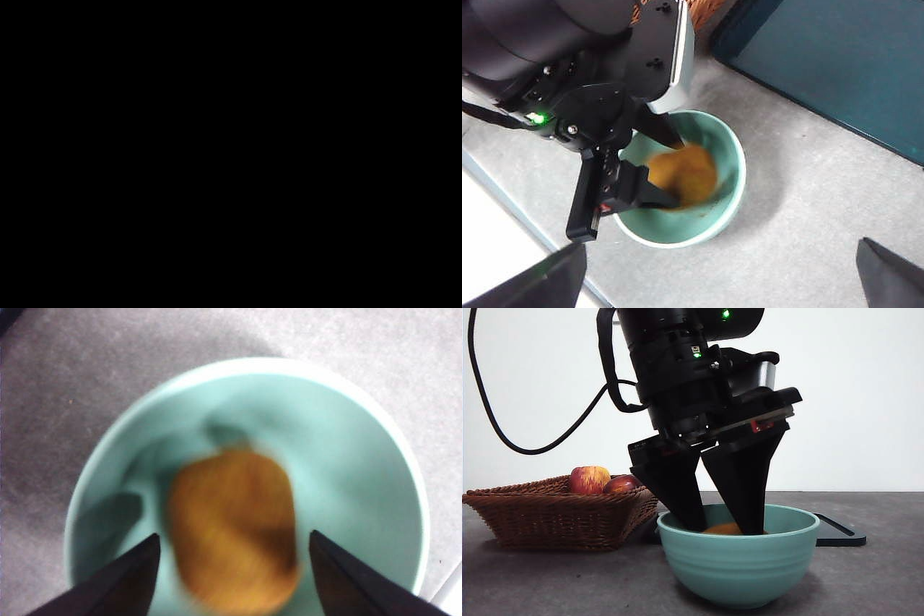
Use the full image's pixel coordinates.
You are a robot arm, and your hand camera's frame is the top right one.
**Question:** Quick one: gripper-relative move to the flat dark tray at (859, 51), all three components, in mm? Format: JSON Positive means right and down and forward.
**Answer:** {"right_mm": 132, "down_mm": -22, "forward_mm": 298}

